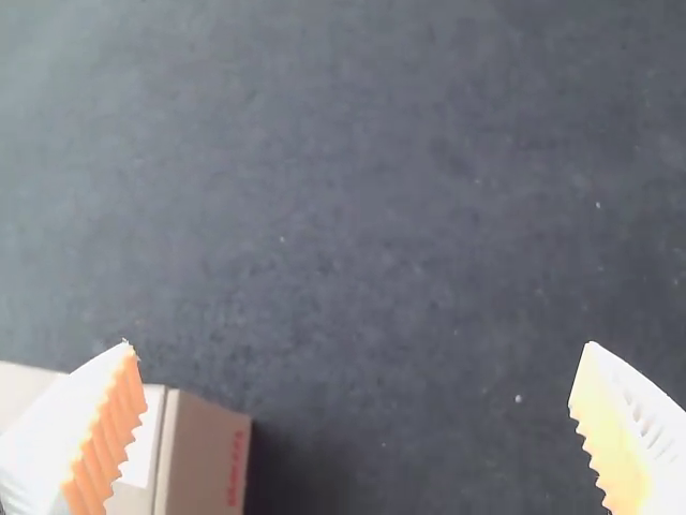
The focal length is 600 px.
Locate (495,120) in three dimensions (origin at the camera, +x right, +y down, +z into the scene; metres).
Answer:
(0.096, -0.099, 0.371)

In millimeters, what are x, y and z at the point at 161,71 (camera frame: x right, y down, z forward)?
(-169, -178, 476)

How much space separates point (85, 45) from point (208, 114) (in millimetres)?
240

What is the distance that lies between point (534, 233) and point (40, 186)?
0.414 m

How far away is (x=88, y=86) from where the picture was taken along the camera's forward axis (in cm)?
50.1

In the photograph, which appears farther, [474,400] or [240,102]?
[240,102]

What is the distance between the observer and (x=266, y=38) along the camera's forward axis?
45.8 centimetres

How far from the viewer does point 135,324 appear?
14.81 inches

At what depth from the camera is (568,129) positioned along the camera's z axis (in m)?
0.356

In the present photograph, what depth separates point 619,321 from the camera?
301 mm

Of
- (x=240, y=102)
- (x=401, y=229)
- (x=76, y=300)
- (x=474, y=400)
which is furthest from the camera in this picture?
(x=240, y=102)

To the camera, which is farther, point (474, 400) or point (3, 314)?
point (3, 314)

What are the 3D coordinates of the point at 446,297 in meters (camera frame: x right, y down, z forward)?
(0.054, 0.015, 0.333)

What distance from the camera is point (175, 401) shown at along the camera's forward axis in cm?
25.0

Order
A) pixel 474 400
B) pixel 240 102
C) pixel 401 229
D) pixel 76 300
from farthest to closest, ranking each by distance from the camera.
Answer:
1. pixel 240 102
2. pixel 76 300
3. pixel 401 229
4. pixel 474 400

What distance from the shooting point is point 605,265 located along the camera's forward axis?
31.6cm

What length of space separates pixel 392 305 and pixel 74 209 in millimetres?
279

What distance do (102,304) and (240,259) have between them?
11.3cm

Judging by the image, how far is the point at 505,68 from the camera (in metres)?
0.387

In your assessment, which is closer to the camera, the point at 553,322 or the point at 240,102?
the point at 553,322

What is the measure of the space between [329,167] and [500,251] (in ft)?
0.415

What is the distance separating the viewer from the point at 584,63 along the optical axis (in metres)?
0.374

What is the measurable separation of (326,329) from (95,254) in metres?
0.196
